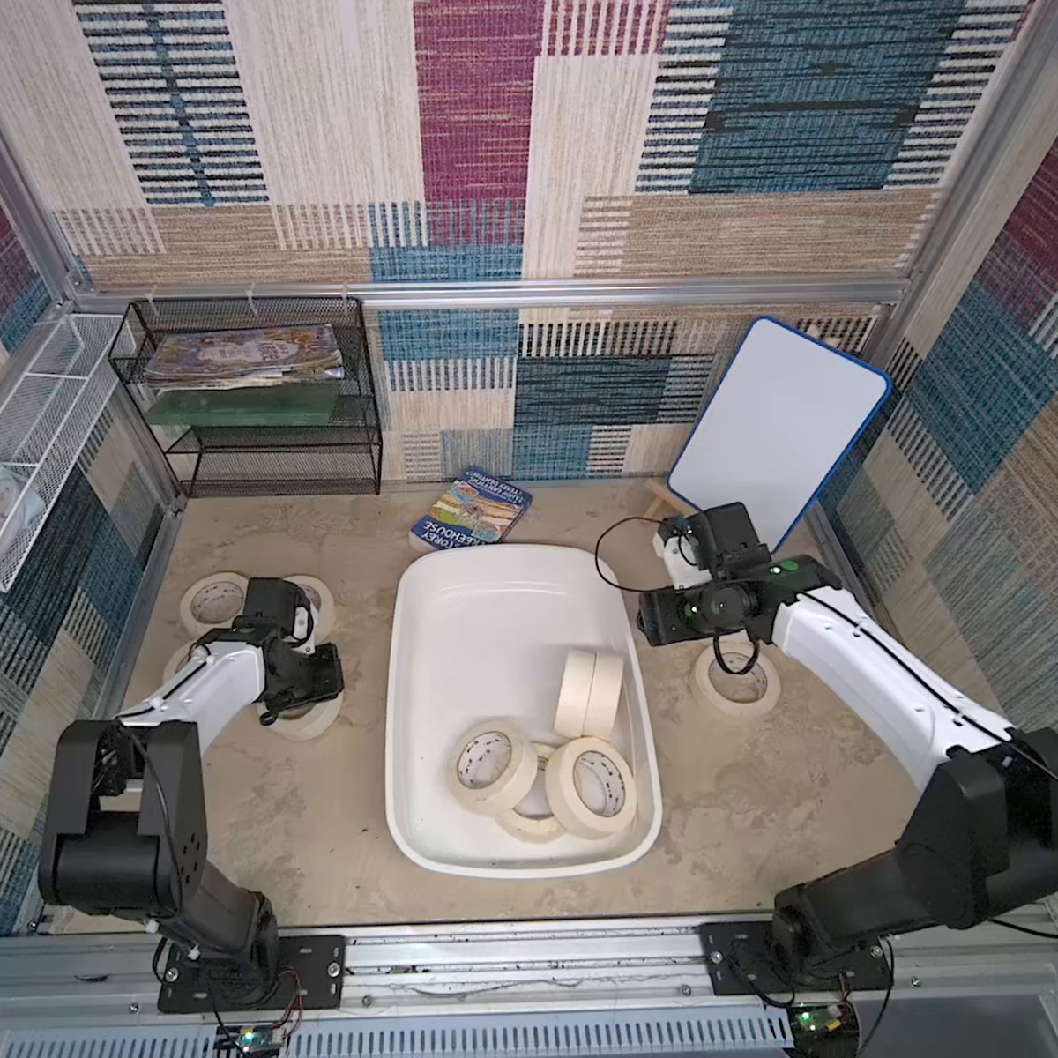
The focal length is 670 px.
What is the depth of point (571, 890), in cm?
80.4
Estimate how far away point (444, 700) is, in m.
0.944
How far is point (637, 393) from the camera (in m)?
1.142
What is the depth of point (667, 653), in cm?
101.4
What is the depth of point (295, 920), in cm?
79.1
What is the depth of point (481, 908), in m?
0.791
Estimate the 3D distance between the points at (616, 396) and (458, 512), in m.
0.336
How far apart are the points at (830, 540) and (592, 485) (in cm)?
43.8
